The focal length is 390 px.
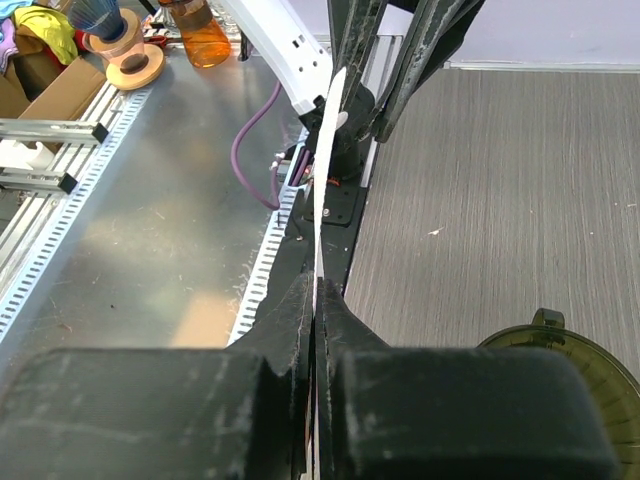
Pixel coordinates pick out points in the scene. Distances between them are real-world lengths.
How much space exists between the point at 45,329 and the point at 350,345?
0.622 meters

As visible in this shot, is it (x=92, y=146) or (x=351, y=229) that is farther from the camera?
(x=92, y=146)

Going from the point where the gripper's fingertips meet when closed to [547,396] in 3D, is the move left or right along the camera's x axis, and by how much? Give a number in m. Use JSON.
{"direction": "right", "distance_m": 0.021}

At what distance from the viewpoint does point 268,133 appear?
0.657 metres

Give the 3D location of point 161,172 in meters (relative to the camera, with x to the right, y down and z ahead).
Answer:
(-0.270, -0.113, 0.657)

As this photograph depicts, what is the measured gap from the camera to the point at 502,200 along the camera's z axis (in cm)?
52.1

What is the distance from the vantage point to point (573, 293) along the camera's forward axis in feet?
1.473

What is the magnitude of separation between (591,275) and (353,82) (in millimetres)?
448

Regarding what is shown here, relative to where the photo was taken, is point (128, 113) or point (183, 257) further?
point (128, 113)

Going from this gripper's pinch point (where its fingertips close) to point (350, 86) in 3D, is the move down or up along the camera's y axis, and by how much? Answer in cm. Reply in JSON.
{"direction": "up", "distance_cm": 7.4}

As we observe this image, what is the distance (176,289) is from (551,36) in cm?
71.6

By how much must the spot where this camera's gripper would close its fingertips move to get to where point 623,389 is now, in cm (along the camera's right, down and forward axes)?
(17.7, 6.9, 7.5)

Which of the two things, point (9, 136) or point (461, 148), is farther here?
point (9, 136)

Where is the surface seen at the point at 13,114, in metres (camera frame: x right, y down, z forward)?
(-1.568, -0.636, 1.972)

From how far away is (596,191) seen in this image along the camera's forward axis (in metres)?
0.504

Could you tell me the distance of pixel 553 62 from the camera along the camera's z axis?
634 mm

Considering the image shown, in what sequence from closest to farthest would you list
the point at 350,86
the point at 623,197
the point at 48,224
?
the point at 350,86, the point at 623,197, the point at 48,224

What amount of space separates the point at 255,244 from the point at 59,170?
16.98 inches

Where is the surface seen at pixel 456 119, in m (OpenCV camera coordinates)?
(0.208, -0.185, 0.602)

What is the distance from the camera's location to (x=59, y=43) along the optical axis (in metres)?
2.090

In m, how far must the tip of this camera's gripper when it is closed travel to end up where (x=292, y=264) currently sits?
0.380

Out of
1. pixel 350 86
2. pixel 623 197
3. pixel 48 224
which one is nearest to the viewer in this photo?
pixel 350 86

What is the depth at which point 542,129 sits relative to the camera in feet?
1.852

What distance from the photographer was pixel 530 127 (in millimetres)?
570

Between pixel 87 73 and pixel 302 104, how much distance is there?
943 millimetres

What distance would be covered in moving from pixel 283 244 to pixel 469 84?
400 mm

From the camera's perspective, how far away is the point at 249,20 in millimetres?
420
